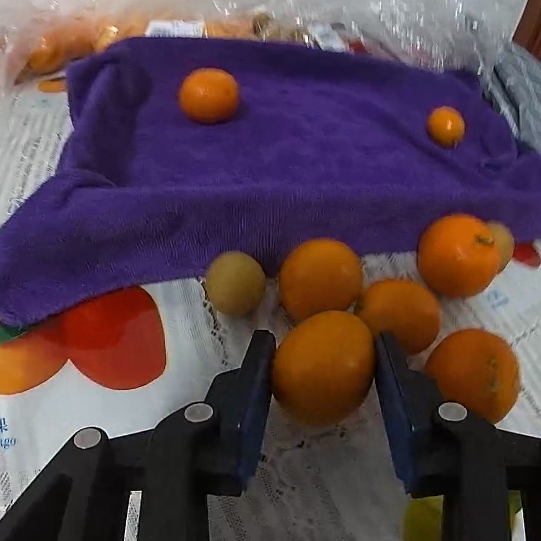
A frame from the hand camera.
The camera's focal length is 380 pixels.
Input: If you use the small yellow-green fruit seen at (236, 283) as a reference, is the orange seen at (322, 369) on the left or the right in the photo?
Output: Right.
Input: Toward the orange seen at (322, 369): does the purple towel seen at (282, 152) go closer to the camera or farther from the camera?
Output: Closer.
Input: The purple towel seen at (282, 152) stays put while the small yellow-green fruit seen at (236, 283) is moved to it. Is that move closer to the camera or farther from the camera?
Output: Farther.
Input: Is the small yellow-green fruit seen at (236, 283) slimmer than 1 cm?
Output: No.
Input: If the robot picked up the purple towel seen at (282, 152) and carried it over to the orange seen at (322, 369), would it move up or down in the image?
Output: Down.
